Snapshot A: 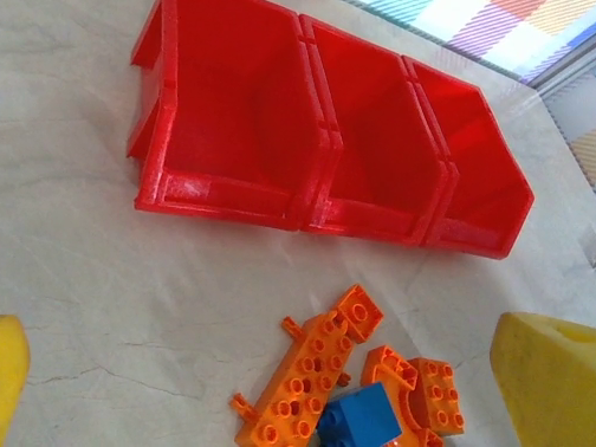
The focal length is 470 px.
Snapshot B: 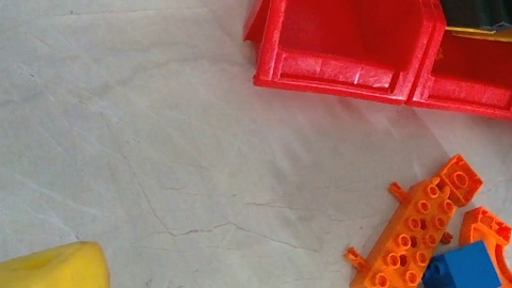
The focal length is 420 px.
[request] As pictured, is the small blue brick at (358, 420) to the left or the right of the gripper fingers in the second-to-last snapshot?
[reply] Right
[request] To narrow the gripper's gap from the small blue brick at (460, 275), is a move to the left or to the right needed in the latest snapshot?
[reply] Right
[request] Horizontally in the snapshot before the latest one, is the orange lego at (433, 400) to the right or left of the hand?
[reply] Right
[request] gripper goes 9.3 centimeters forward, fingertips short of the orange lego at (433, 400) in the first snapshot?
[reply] Yes
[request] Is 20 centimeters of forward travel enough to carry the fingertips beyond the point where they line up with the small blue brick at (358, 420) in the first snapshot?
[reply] Yes
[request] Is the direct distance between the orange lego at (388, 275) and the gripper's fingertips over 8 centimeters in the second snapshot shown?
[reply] Yes
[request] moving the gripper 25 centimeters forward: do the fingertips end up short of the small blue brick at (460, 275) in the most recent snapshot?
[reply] No
